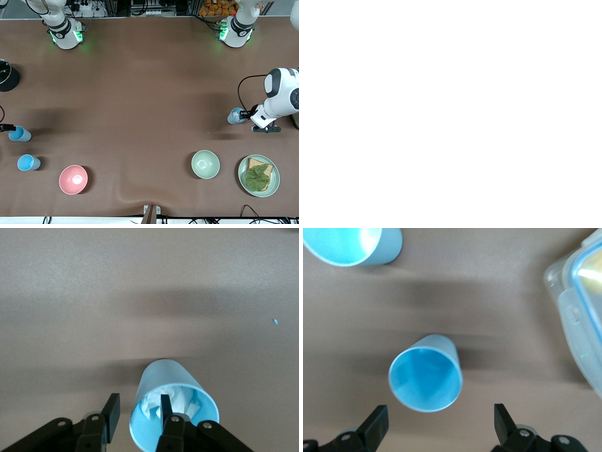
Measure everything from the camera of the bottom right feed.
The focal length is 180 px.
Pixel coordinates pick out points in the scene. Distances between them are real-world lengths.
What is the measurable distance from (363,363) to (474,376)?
0.173 metres

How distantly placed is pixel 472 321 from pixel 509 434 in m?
0.163

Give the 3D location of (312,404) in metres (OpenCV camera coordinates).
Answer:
(-0.243, 0.110, 0.309)

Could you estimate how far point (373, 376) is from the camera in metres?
0.285

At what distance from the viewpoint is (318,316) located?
10.29 inches

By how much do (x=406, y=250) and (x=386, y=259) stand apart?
0.119ft

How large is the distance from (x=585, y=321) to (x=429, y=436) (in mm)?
292

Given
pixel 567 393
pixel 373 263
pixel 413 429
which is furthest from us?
pixel 413 429

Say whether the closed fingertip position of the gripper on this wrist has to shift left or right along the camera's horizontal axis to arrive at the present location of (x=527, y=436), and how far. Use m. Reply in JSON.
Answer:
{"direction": "right", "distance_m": 0.052}

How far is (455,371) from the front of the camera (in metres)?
0.238

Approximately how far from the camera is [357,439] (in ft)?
0.335

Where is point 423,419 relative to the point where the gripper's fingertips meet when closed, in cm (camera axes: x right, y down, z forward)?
(-4.0, 7.4, 14.0)

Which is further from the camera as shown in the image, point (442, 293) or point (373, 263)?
point (442, 293)

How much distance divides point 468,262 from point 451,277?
0.029 metres

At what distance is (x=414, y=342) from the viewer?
26.5cm

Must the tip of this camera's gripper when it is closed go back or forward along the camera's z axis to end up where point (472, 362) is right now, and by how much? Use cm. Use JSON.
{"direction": "forward", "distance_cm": 10.4}

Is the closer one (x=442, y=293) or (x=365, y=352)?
(x=442, y=293)

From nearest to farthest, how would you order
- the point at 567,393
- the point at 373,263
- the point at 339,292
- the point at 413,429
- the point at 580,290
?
the point at 373,263 → the point at 580,290 → the point at 339,292 → the point at 567,393 → the point at 413,429

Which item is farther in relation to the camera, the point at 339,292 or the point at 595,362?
the point at 339,292

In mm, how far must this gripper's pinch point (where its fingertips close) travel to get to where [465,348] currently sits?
113

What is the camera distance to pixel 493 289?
9.28 inches

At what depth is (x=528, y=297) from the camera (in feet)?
0.773

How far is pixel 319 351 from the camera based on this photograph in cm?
27.8

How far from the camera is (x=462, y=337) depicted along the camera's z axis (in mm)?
257

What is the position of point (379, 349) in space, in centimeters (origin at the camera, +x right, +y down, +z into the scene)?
(-11.1, 1.3, 27.1)

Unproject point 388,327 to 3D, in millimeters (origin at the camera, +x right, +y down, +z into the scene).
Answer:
(-93, -20, 259)

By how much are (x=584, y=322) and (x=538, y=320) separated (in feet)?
0.174
